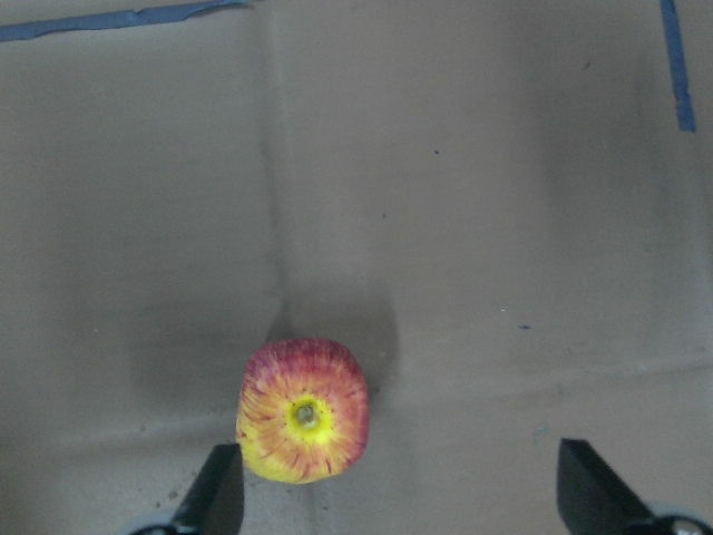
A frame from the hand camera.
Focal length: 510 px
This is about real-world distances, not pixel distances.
Can you estimate how far point 158,301 is from point 107,145?
Answer: Around 9.3 cm
Where along the depth axis is point 389,222, counting from the camera?
Answer: Around 29.4 cm
please estimate depth for point 306,205
Answer: Around 29.3 cm
From this vantage point, how far off is point 158,301?
Answer: Around 28.8 cm
Depth estimate for point 74,451, please.
Answer: Around 28.4 cm
What depth does the camera see point 389,333 at?
Answer: Around 29.1 cm
Where along the depth axis is point 107,145, counting from the camera?
Answer: Around 29.0 cm
